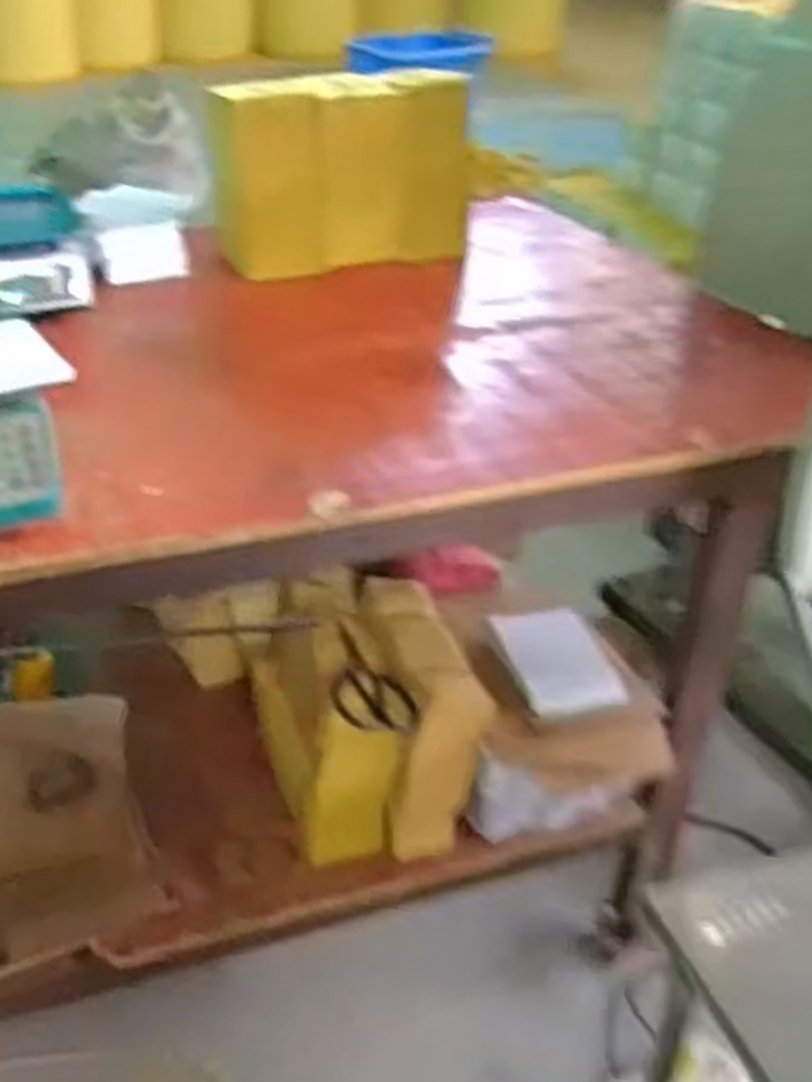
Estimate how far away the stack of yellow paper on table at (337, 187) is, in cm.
150.5
